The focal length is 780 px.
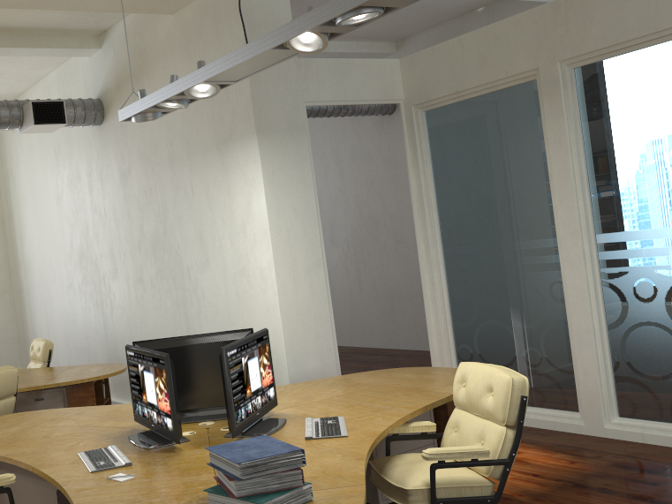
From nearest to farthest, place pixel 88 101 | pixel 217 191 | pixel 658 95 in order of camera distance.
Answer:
pixel 658 95, pixel 217 191, pixel 88 101

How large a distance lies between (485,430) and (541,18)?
370cm

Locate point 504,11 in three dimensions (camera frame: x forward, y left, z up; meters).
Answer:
(10.46, -1.99, 2.96)

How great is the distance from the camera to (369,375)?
617 centimetres

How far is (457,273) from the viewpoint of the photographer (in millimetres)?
7735

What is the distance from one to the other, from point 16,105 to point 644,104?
5.84 m

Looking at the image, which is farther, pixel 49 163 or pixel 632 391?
pixel 49 163

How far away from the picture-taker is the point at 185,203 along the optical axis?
7.63 metres

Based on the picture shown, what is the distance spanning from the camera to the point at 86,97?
906cm

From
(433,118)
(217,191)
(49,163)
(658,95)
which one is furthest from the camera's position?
(49,163)

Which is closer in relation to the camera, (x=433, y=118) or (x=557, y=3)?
(x=557, y=3)

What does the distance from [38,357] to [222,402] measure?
4700 mm

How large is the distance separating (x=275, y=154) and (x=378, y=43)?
5.29 m

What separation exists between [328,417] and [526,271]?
3.01 m

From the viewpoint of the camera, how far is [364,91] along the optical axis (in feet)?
24.7

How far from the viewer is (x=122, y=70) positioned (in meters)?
8.31

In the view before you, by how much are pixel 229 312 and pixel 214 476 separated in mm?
3559

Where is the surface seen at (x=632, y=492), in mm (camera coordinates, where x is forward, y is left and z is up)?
(5493, -1790, -1502)

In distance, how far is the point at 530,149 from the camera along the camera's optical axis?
7062 millimetres

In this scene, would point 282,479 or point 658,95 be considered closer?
point 282,479

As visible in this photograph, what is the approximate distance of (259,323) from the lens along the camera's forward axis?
6.94m

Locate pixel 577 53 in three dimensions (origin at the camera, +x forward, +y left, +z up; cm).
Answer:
(660, -176, 150)

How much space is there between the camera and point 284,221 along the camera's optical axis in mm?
6813
